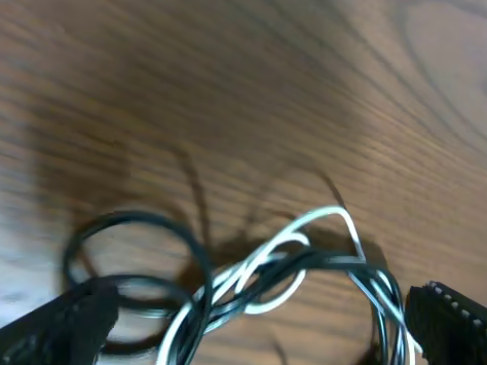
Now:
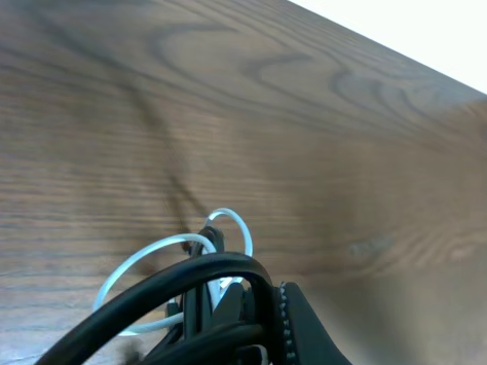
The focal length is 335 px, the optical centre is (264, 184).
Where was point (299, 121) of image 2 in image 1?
out of view
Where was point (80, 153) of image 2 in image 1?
[262, 151]
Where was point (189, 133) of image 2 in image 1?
[399, 158]
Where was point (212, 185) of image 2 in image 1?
[399, 241]
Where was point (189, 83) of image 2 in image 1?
[423, 85]
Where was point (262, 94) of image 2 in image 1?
out of view
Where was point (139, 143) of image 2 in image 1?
[338, 156]
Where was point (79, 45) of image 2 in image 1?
out of view
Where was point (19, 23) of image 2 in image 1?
out of view
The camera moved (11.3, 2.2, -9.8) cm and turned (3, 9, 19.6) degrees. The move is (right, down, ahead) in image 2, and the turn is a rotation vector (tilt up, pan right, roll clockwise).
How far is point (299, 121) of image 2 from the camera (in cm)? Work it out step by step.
Match in image 1: out of view, so can't triangulate
Estimated depth ≈ 40.1 cm
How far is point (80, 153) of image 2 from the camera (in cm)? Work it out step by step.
Match in image 1: (262, 151)
Lens distortion: small
Corrected for the turn = (262, 151) rotated by (-3, -9, -19.6) degrees = (202, 180)
Parallax in x = 202 - 80 = 122 px
Pixels from centre = 202 - 264 = -62 px
Depth = (focal length * move right - pixels from centre * move ahead) / parallax = (335 * 11.3 - (-62) * (-9.8)) / 122 = (3785.5 - 607.6) / 122 = 3177.9 / 122 = 26.0 cm
